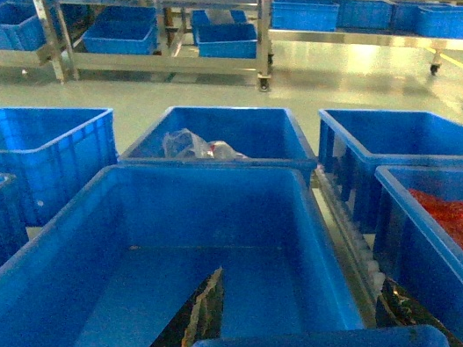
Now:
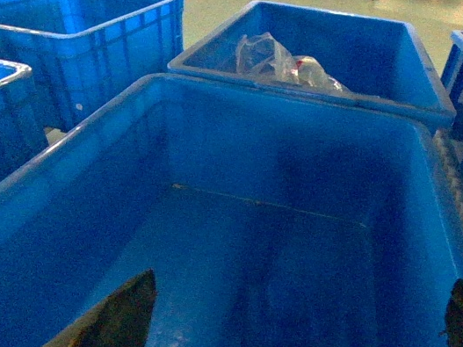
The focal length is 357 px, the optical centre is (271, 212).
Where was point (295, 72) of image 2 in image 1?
[211, 153]
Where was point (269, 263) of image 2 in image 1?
hidden
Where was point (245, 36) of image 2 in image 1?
[168, 133]
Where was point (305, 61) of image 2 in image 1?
[217, 144]
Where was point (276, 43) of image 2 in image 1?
[192, 135]
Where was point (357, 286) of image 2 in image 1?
[280, 285]
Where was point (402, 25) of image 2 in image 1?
[283, 110]
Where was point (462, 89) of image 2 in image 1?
[333, 147]
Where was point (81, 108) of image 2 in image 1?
[42, 204]
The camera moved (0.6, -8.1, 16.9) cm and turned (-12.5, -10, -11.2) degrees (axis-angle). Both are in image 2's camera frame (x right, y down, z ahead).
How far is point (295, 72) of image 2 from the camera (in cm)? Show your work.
Match in image 1: (211, 153)
Lens distortion: small
Corrected for the turn = (211, 153) rotated by (12.5, 10, 11.2) degrees = (293, 65)
Disparity in y = 65 - 72 = -7 px, too small to triangulate
Depth: about 65.1 cm
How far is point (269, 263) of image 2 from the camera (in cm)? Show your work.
Match in image 1: hidden, so can't triangulate
Depth: about 42.3 cm
